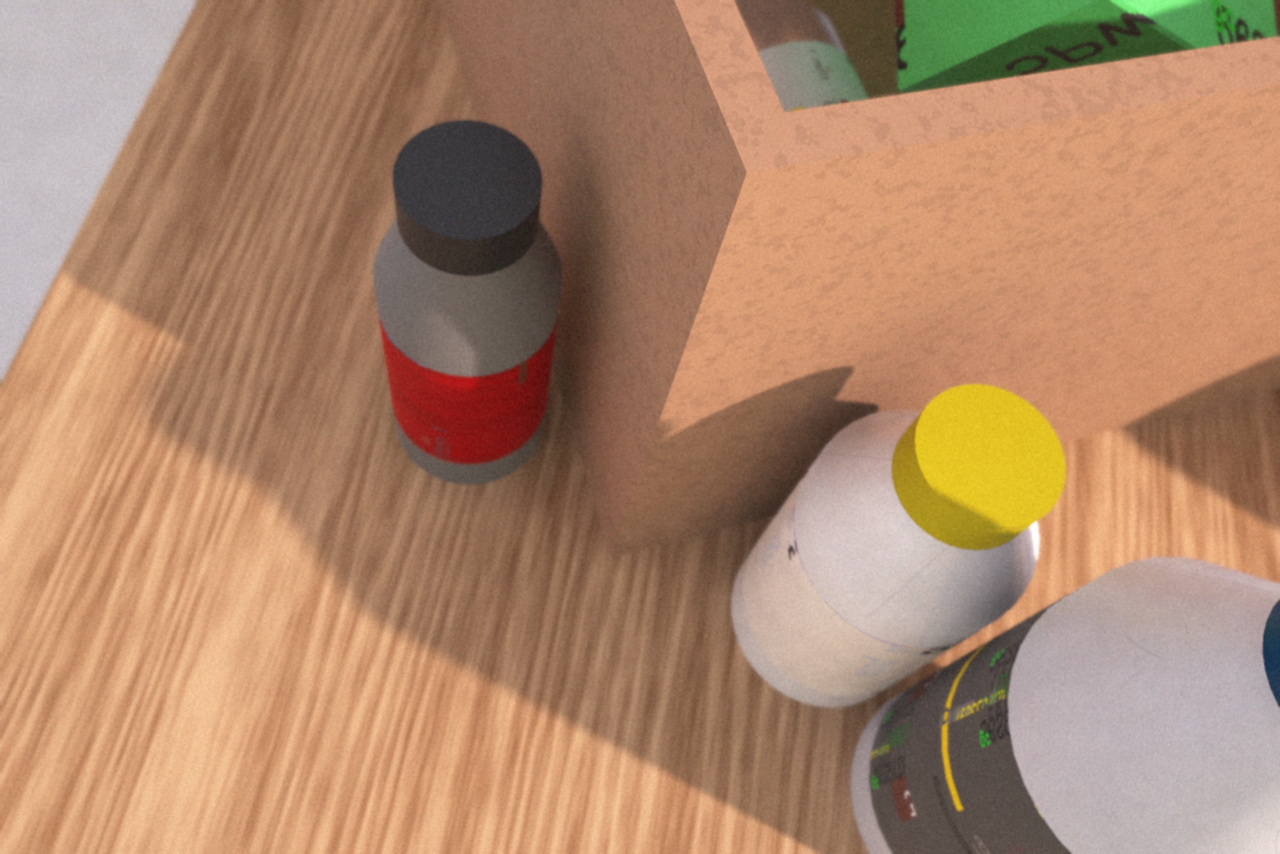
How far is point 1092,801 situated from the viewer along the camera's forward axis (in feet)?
0.59

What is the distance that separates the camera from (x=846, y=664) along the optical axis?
0.834 ft

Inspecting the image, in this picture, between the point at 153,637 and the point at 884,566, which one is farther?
the point at 153,637

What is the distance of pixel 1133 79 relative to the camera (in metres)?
0.17

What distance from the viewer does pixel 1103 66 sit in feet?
0.56

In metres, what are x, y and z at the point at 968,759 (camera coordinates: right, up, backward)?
(0.066, -0.067, -0.216)

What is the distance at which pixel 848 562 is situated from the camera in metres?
0.22

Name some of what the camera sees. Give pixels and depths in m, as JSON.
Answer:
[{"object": "bottle", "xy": [898, 544], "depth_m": 0.216}]

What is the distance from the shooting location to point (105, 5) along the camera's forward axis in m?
1.50

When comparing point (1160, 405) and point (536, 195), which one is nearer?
point (536, 195)

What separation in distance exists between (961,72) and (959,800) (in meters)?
0.16

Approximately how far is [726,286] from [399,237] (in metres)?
0.08

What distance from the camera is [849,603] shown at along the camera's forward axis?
228 mm

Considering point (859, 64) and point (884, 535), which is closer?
point (884, 535)

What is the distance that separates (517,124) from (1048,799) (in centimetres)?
21.3

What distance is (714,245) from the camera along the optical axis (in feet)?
0.56

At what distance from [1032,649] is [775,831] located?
107 mm

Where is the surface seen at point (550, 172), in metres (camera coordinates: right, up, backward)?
(-0.023, 0.064, -0.271)
